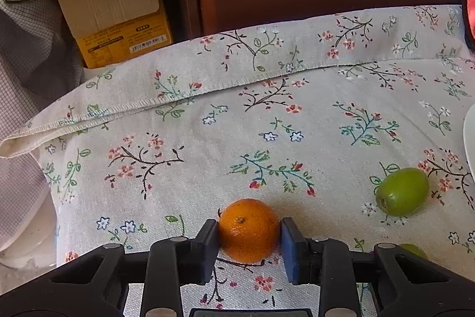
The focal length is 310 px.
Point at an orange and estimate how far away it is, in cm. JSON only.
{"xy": [247, 224], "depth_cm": 13.6}
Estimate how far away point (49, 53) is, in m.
0.330
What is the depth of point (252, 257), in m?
0.138
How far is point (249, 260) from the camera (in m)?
0.140
